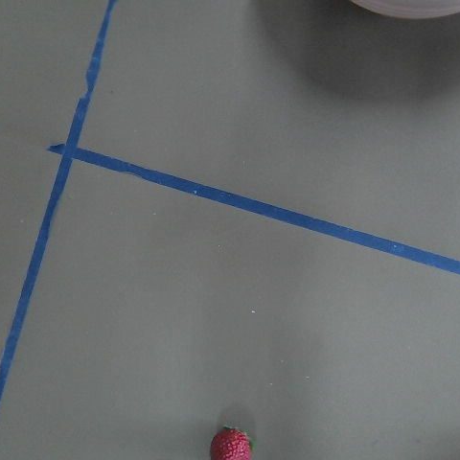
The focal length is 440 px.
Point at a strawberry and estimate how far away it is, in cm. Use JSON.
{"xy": [230, 445], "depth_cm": 33.4}
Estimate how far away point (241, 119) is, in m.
0.35
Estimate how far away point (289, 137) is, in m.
0.35
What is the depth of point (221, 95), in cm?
35.6
